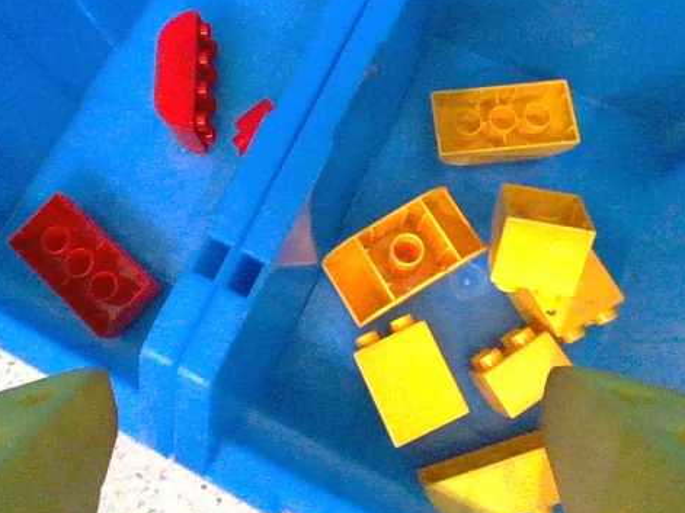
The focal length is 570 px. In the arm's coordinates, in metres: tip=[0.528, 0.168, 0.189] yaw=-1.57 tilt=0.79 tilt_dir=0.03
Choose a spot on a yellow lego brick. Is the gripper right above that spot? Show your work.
Yellow lego brick: pixel (419, 398)
Going straight down, the gripper lands at: (337, 387)
Offset right in the image ≈ 0.032 m
Offset up in the image ≈ -0.004 m
Image right, in the arm's axes = (cos(yaw), sin(yaw)) = (cos(-1.57), sin(-1.57)) = (0.001, -1.000)
Image up, in the arm's axes = (-sin(yaw), cos(yaw)) = (1.000, 0.001)
Move = offset right · image right + offset up · image up = 0.032 · (0.001, -1.000) + (-0.004) · (1.000, 0.001) = (-0.004, -0.032) m
Goal = tip + move = (0.528, 0.168) + (-0.004, -0.032) = (0.524, 0.136) m
Distance to move = √((-0.004)² + (-0.032)²) = 0.032 m
Lined up (within 0.02 m)? 0.032 ≥ 0.02, so no
